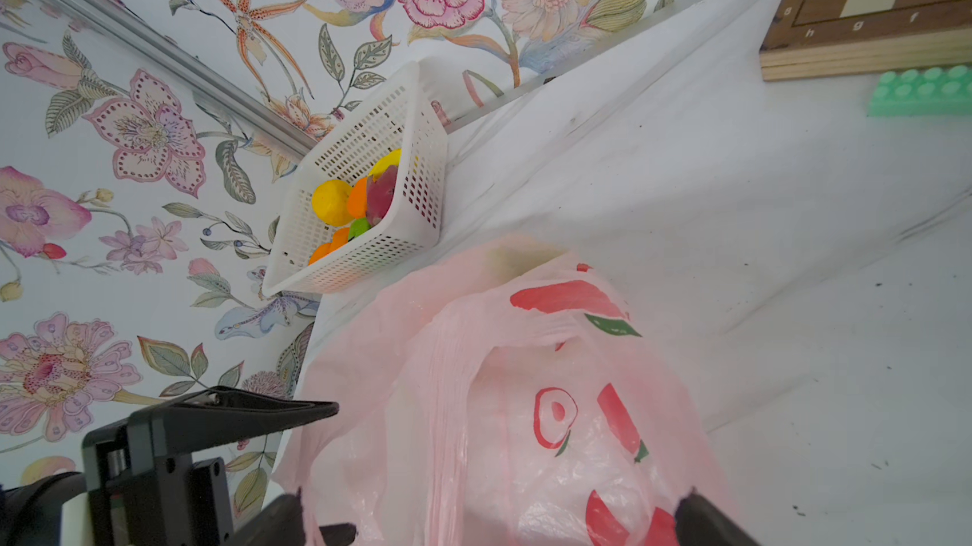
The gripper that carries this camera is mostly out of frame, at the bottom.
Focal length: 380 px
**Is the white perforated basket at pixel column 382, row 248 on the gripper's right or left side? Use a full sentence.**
With respect to the fingers, the white perforated basket at pixel column 382, row 248 is located on the left.

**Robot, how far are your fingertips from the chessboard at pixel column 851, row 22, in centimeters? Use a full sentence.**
From the end effector fingertips to the chessboard at pixel column 851, row 22 it is 37.2cm.

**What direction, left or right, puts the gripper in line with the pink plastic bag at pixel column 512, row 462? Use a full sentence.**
Relative to my fingers, the pink plastic bag at pixel column 512, row 462 is on my right.

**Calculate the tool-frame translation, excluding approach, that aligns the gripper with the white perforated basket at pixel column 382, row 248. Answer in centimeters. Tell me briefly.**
It's 13.7cm to the left and 7.3cm down.

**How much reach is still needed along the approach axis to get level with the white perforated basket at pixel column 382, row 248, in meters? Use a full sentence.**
For the fingertips to be even with the white perforated basket at pixel column 382, row 248, the arm must advance 0.405m.

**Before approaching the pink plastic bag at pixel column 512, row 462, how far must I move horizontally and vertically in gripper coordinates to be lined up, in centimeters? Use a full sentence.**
It's 2.1cm to the right and 18.7cm down in the gripper's frame.

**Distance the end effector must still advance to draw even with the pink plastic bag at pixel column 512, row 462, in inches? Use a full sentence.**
Projected onto the approach axis, the distance from the fingertips to the pink plastic bag at pixel column 512, row 462 comes to 7.4in.

